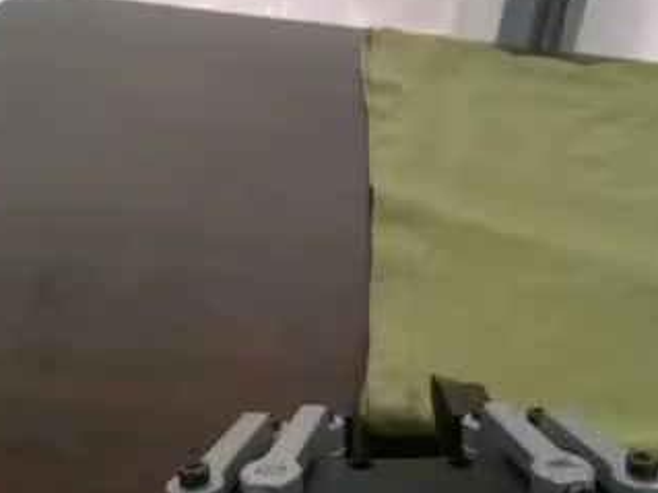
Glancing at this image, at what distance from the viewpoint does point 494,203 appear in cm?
37.5

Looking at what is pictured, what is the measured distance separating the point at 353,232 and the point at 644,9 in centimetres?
64.7

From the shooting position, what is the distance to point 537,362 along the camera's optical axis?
28.4cm

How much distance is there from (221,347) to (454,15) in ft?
2.12

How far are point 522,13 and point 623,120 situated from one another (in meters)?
0.36

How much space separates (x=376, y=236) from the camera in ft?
1.11

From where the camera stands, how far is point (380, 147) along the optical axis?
0.42m

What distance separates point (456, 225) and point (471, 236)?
11 millimetres

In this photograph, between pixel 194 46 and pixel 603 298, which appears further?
pixel 194 46

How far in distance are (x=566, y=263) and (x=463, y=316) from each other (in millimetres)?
74

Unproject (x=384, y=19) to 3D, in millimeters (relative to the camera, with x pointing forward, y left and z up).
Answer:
(805, -67, 271)

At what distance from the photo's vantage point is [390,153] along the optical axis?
1.352 ft

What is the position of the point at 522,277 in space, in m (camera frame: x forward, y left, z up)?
(0.323, -0.094, -0.015)

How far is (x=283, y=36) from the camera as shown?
0.58 meters

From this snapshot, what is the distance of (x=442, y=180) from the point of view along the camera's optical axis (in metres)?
0.39

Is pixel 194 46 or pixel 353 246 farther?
pixel 194 46

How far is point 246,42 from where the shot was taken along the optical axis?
570 mm

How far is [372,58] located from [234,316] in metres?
0.31

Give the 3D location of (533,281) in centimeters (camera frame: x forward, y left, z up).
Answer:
(32.0, -9.8, -1.7)

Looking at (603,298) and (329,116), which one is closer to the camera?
(603,298)

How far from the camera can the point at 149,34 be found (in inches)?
22.34
